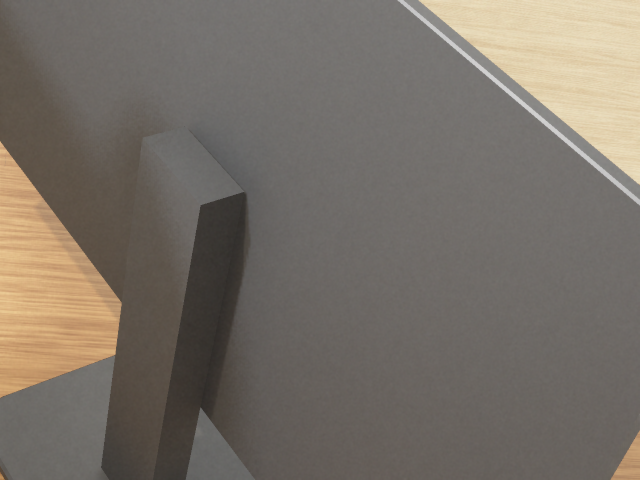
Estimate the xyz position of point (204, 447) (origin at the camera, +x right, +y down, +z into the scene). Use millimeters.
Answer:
(-77, 139, 798)

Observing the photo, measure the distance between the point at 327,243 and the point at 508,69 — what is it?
243.5 cm

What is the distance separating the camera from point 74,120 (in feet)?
2.355

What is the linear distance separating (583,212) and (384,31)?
0.112 m

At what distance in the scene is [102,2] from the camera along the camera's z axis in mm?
646

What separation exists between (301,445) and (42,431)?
0.247 metres

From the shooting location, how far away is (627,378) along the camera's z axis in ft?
1.347

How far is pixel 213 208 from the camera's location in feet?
1.878

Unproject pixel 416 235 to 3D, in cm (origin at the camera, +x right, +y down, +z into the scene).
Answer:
(3.9, -0.2, 48.2)

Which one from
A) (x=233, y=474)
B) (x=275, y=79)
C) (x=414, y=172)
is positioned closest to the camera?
(x=414, y=172)

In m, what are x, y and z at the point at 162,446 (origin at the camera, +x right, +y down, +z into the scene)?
(-0.091, 0.119, 0.688)

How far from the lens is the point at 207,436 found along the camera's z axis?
2.643 ft

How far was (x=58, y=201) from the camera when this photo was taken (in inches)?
30.43

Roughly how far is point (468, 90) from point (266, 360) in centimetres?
22.6

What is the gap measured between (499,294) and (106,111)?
310 millimetres

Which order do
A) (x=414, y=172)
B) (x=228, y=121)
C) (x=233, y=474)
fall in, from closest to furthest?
1. (x=414, y=172)
2. (x=228, y=121)
3. (x=233, y=474)

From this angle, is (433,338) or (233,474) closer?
(433,338)

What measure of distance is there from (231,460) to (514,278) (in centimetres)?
39.9

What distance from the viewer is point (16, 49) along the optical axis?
75.9 cm

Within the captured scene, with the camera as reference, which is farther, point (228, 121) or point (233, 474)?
point (233, 474)

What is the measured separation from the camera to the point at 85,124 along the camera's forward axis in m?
0.707

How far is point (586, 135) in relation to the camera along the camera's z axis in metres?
2.746
